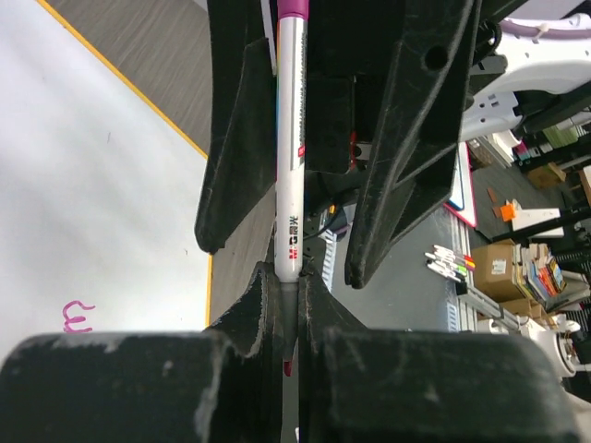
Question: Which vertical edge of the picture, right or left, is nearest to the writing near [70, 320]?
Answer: left

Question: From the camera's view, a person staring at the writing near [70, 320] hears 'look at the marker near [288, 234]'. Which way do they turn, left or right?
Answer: right

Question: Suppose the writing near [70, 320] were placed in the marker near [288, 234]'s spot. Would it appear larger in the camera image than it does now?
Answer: yes

